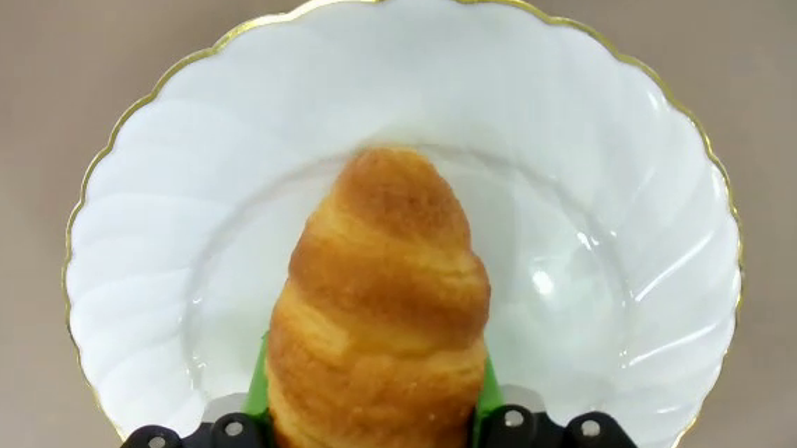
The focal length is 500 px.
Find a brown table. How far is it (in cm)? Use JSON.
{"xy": [0, 44], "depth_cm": 12.3}
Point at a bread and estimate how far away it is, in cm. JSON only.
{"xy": [378, 339], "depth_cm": 9.9}
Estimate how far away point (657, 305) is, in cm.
12.9
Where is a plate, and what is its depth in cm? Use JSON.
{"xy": [601, 156], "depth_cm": 11.1}
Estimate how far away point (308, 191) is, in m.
0.125
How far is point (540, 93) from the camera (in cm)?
10.6
